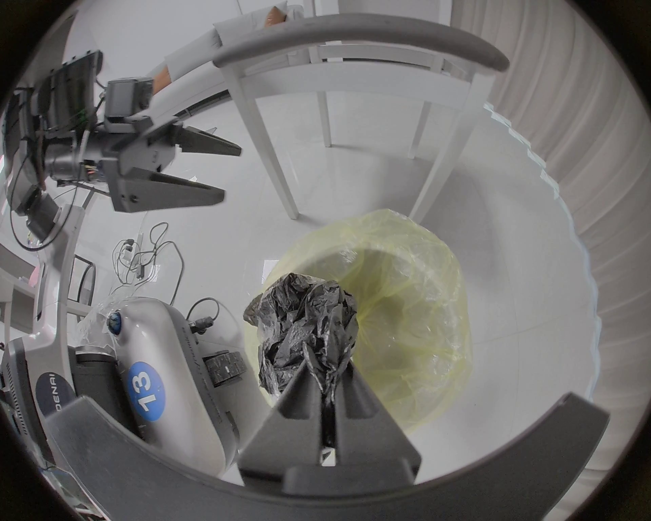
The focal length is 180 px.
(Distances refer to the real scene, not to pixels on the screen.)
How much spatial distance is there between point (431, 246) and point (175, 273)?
75.1 cm

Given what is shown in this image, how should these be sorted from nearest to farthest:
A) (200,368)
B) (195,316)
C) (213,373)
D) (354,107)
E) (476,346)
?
1. (200,368)
2. (213,373)
3. (476,346)
4. (195,316)
5. (354,107)

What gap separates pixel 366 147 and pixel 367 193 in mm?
253

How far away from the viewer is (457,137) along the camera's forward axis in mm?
172

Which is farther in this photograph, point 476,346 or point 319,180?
point 319,180

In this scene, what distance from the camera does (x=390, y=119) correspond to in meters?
0.69

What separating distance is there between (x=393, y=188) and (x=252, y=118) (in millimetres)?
451

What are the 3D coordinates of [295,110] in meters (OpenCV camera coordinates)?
(-0.173, -0.878, 0.824)

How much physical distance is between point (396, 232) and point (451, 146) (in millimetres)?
162

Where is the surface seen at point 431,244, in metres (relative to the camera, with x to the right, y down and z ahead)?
(0.119, -0.018, 0.178)

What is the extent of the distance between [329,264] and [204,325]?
0.35m

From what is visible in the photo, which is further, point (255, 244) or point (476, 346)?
point (255, 244)

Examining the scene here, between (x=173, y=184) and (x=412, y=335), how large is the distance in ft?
1.03

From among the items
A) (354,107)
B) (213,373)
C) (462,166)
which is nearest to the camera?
(213,373)

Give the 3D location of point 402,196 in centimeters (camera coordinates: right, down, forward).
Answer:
(24.5, -20.5, 51.1)

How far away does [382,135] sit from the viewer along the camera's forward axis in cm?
63.7

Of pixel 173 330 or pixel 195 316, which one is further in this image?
pixel 195 316

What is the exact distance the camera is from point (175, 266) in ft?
1.74

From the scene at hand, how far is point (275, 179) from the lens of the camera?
0.38 meters

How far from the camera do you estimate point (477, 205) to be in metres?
0.47

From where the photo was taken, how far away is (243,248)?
51.2 cm

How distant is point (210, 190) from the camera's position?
10.4cm

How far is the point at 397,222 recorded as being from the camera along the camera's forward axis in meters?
0.20
